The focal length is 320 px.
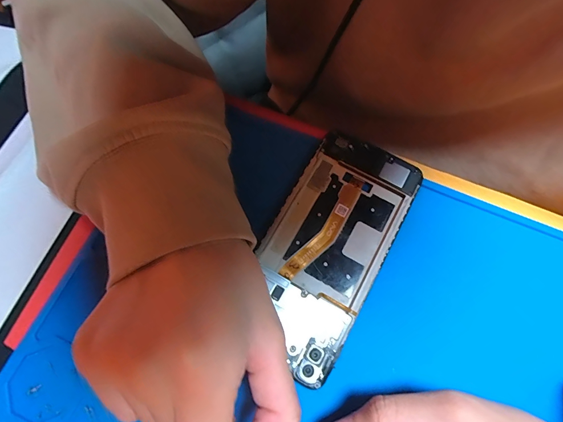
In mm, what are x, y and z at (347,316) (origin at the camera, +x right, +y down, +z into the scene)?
(38, 61, 185)

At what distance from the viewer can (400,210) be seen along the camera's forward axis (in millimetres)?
203

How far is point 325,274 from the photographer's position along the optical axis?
0.19 m

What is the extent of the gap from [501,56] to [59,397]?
1.105 ft

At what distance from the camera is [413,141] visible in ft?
1.06

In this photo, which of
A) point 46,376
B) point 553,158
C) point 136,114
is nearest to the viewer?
point 136,114

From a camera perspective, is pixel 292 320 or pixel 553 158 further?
pixel 553 158

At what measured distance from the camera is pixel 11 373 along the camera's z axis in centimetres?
17.7

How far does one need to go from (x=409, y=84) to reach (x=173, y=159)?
21.3 cm

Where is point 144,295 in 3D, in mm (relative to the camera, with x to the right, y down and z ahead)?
(-50, 31, 118)

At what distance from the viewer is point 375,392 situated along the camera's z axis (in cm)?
17.6

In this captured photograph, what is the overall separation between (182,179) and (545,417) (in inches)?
9.02

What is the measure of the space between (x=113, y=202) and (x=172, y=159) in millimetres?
35

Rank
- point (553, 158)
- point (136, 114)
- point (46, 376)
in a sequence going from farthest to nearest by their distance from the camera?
point (553, 158) > point (46, 376) > point (136, 114)

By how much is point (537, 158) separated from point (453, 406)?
202 mm

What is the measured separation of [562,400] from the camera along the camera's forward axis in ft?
0.57

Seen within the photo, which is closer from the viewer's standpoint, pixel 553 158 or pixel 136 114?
pixel 136 114

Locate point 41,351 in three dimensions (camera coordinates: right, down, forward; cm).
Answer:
(-13.6, 8.0, 18.2)

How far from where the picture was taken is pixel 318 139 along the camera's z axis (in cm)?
22.6

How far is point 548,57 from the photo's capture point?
19.5 centimetres

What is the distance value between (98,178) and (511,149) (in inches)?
11.64

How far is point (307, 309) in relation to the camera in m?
0.18
